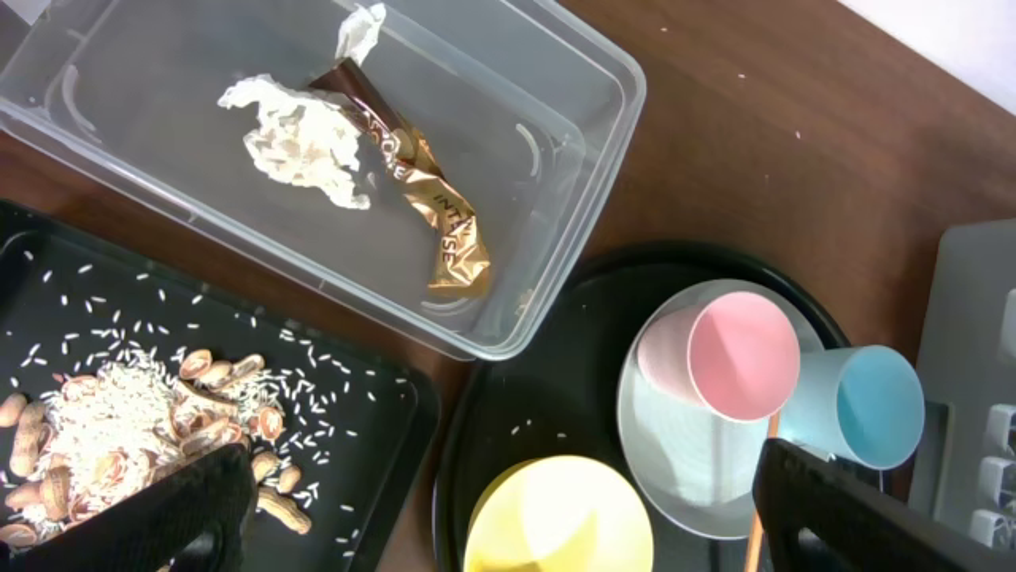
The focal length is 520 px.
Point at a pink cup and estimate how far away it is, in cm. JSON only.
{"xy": [718, 350], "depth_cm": 32.1}
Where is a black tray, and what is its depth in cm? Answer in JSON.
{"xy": [369, 475], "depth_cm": 32.6}
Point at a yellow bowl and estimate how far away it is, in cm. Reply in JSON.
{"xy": [559, 515], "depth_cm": 35.0}
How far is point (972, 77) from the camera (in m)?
0.504
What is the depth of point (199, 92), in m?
0.322
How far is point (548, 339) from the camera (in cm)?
36.5
